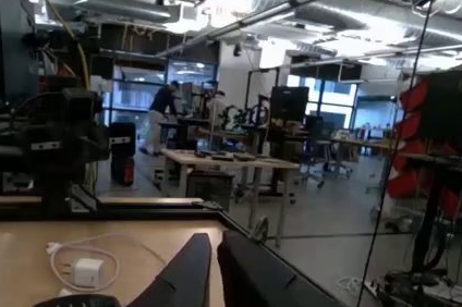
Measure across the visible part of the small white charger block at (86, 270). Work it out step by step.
True size ≈ 3.9 cm
Edge pixels: (85, 287), (88, 258)
Size in pixels = sqrt((88 - 85)^2 + (287 - 258)^2) = 29 px
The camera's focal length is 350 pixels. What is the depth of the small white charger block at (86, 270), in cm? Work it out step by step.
Depth = focal length * true size / size in pixels = 350 * 3.9 / 29 = 47.1 cm
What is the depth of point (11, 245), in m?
0.589
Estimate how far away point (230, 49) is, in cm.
546.4
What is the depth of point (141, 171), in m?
4.789
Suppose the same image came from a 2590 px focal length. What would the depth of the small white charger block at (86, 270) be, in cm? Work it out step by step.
Depth = focal length * true size / size in pixels = 2590 * 3.9 / 29 = 348.3 cm
